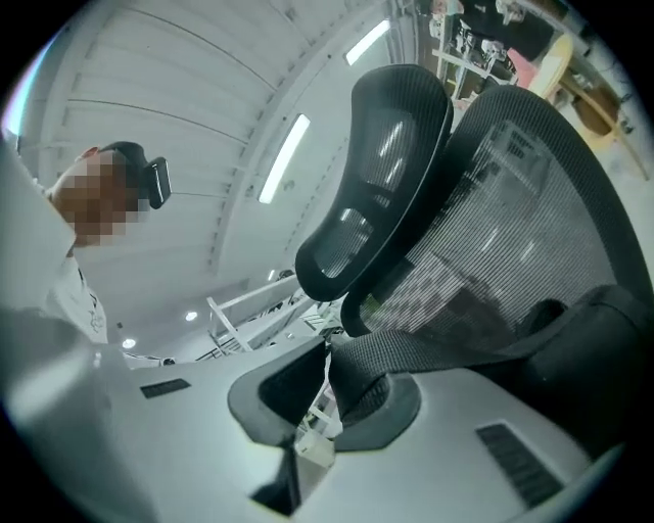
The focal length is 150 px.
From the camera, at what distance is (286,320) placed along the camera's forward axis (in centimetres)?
199.2

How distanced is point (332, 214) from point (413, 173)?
14.8 centimetres

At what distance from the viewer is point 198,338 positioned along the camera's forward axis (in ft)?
17.648

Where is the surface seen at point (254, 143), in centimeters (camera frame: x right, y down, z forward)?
(-84.0, -135.1, 143.9)

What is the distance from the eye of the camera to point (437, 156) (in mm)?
126

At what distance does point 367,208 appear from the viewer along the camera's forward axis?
0.687 feet

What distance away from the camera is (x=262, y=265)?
11.132 ft

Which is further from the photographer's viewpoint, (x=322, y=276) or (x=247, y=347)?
(x=247, y=347)

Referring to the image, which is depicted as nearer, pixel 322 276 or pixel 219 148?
pixel 322 276

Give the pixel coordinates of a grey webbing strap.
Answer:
(461, 352)

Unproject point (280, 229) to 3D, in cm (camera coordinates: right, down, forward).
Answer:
(-101.5, -66.6, 321.2)

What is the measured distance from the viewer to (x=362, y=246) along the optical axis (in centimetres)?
23.0

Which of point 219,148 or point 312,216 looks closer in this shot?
point 219,148

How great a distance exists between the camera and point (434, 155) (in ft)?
0.407

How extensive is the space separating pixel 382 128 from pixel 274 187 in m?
2.048

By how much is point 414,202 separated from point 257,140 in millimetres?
2031

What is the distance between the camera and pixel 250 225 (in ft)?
8.041

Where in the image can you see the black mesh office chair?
[511, 203]

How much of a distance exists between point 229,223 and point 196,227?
446 millimetres
